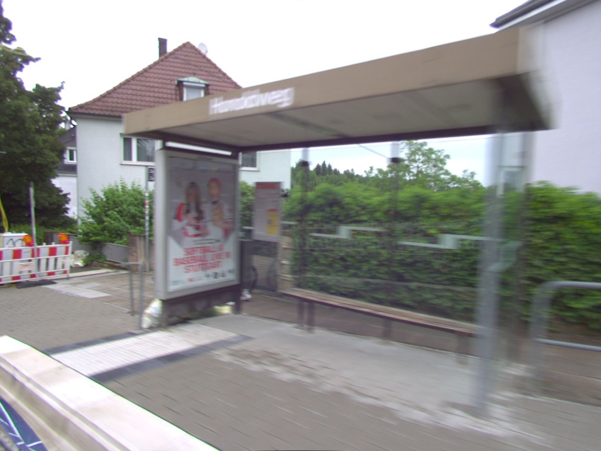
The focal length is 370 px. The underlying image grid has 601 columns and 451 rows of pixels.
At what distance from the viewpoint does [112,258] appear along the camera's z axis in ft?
42.7

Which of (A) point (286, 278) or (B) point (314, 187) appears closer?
(B) point (314, 187)

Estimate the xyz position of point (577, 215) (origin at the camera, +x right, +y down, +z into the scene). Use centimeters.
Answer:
(361, -13, 488)

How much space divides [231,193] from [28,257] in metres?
7.46

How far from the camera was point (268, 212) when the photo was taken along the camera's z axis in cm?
533

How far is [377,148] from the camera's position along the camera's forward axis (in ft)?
14.3

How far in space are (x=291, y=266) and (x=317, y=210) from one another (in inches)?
53.2

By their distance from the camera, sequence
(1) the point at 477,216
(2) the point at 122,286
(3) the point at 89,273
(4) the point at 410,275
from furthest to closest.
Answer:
(3) the point at 89,273 > (2) the point at 122,286 > (4) the point at 410,275 > (1) the point at 477,216

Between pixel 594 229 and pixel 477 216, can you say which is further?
pixel 477 216

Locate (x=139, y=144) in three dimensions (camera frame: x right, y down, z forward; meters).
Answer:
(-7.76, -3.80, 18.11)

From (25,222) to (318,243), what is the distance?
836 inches

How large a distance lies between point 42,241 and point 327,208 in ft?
53.4

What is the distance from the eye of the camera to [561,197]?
496 cm

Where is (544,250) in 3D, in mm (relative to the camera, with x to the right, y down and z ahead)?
(3339, 329, 5109)

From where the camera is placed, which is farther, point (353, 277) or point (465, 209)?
point (353, 277)

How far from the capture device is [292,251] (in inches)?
309

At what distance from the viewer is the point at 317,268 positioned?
7.28 metres

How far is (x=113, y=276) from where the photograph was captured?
11.1m

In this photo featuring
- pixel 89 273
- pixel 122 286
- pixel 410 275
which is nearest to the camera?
pixel 410 275

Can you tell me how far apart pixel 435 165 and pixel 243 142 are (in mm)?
30658

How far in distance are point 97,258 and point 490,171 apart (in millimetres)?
14244

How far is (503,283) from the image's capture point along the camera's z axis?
17.8 feet

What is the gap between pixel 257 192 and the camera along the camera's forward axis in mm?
5431
